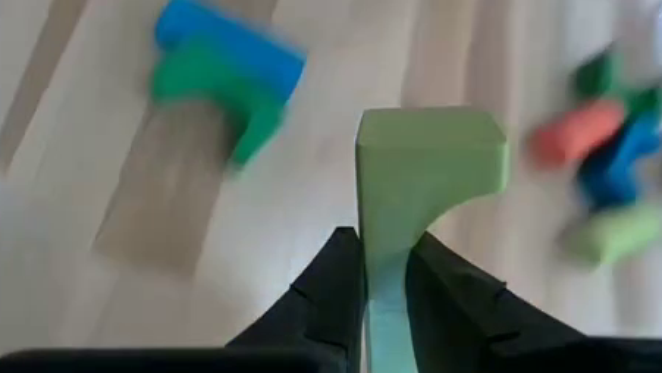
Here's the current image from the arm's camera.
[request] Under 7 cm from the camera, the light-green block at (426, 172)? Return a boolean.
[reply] false
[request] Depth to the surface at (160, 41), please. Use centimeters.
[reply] 23.7 cm
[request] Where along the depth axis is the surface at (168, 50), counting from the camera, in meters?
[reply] 0.244 m
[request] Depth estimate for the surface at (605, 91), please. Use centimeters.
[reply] 32.3 cm
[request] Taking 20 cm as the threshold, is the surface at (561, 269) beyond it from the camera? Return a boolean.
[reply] true
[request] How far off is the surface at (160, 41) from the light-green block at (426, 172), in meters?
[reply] 0.193 m
